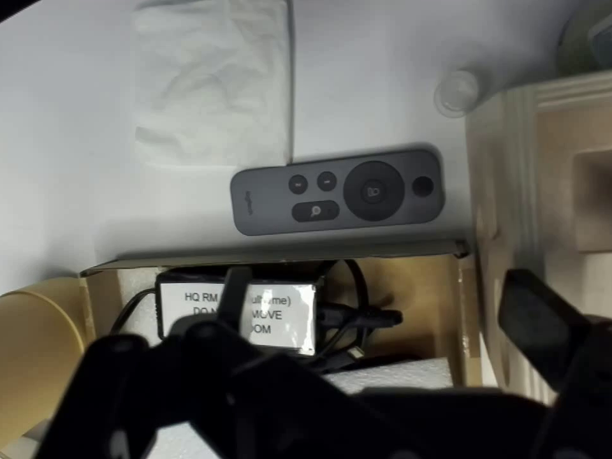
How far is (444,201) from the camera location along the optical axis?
30.1 cm

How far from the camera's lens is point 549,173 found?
162 millimetres

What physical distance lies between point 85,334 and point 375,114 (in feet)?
0.840

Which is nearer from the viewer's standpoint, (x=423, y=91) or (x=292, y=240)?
(x=423, y=91)

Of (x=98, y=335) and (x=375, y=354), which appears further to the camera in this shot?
(x=98, y=335)

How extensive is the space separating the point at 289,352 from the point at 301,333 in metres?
0.015

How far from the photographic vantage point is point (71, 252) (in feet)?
1.227

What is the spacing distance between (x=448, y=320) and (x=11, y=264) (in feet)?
1.167

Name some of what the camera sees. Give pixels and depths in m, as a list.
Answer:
- grey remote (337, 192): 0.310 m

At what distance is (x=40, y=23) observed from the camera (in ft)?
1.129

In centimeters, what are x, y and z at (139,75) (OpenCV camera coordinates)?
(-12.0, -11.1, 33.1)

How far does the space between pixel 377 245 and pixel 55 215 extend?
0.259 meters

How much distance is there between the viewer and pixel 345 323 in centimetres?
28.9

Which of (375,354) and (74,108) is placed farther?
(74,108)

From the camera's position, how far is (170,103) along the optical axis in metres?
0.328

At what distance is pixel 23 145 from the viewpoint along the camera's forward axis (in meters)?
0.366

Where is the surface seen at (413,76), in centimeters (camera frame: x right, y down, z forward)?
(6.6, -9.5, 29.2)

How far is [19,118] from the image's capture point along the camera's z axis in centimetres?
36.3
